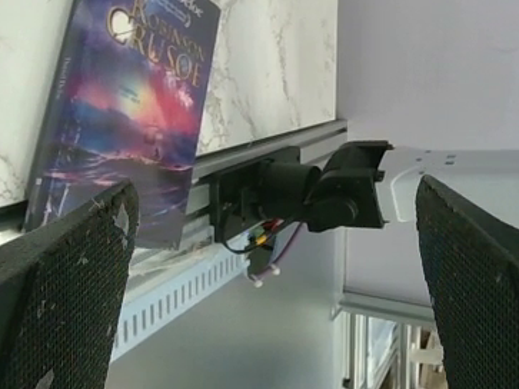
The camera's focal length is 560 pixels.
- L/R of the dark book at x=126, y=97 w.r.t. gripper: left
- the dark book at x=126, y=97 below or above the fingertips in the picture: above
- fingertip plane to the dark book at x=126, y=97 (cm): 18.3
